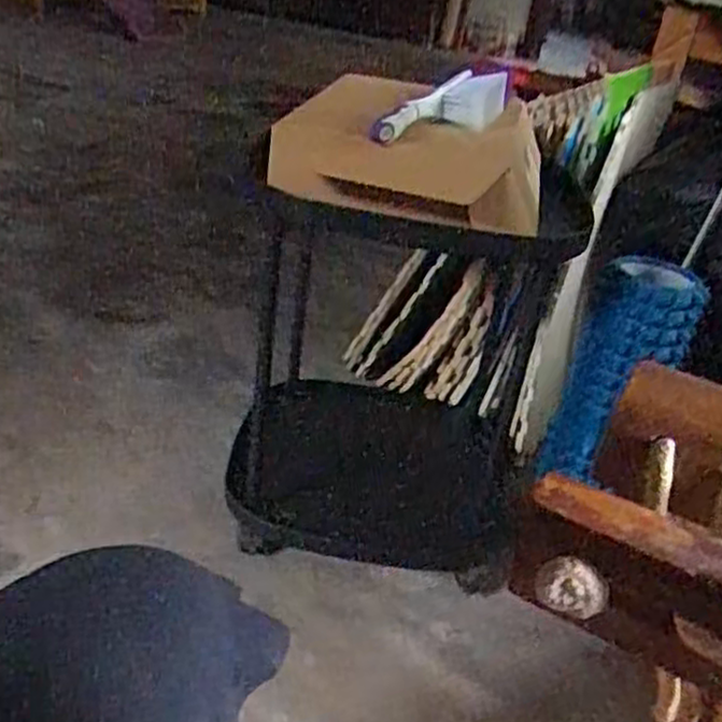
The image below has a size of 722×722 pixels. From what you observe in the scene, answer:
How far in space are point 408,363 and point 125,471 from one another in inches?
20.39

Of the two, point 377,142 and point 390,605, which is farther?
point 390,605

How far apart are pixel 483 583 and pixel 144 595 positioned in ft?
2.487

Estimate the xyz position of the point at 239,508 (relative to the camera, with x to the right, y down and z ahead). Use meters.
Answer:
(-0.173, 0.210, 1.178)

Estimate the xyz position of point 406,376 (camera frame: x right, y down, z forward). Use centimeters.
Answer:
(8.1, 2.7, 149.3)

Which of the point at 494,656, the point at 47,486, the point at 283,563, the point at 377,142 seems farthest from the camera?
the point at 47,486

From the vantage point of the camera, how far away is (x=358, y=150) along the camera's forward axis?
854mm

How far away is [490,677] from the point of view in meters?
1.002

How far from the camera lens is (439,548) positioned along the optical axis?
3.737ft

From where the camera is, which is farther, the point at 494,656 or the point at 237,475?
the point at 237,475

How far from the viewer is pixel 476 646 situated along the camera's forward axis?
40.88 inches

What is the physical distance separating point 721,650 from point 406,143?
0.742 metres

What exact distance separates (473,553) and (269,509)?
293 mm

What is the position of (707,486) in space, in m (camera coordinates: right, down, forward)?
(0.098, 0.035, 0.232)

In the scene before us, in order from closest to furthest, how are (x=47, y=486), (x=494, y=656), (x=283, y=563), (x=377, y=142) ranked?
(x=377, y=142)
(x=494, y=656)
(x=283, y=563)
(x=47, y=486)

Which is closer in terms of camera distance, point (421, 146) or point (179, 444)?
point (421, 146)

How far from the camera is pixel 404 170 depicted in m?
0.903

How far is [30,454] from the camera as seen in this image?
1.327 metres

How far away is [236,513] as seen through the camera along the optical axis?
117.9 cm

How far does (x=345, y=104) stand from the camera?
0.790 metres

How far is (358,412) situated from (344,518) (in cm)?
15.3

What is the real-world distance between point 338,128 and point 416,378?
702 millimetres

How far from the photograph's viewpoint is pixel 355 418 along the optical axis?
120.3 cm
